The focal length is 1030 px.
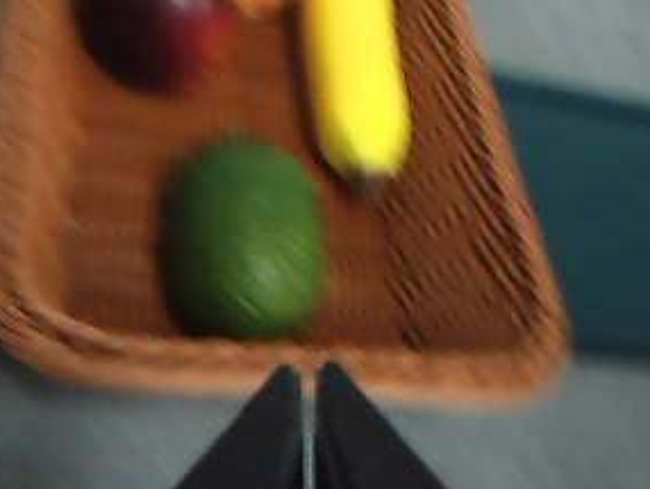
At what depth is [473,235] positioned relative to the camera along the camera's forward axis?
39.4cm

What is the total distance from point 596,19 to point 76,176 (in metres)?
0.35

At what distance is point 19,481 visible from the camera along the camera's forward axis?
0.32 meters

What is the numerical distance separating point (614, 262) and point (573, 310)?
0.04 m

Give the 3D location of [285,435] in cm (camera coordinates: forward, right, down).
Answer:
(10.4, -0.4, 1.9)

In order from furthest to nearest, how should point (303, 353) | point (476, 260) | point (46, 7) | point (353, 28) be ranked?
point (353, 28), point (476, 260), point (46, 7), point (303, 353)

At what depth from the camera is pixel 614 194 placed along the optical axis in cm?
51.4

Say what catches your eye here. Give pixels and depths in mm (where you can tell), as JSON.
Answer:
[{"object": "dark green avocado", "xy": [244, 239], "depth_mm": 331}, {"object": "dark red-purple fruit", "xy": [153, 3], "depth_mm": 375}, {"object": "brown wicker basket", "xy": [48, 285]}]

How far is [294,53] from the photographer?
0.46m

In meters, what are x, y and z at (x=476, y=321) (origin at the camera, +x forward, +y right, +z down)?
(0.380, 0.055, 0.028)

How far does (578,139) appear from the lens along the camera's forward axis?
1.728 ft

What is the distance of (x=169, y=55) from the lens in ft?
1.28

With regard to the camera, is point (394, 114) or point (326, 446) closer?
point (326, 446)

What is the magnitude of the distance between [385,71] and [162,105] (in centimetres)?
9.2

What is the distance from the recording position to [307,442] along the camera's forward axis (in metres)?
0.34

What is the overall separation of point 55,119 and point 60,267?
55 mm

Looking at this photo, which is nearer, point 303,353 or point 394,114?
point 303,353

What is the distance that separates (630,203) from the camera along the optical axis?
0.51m
